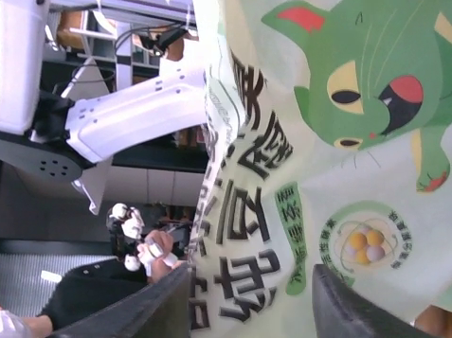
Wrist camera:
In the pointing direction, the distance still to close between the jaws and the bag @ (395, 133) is 6.6 centimeters.
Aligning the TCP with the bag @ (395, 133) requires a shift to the right.
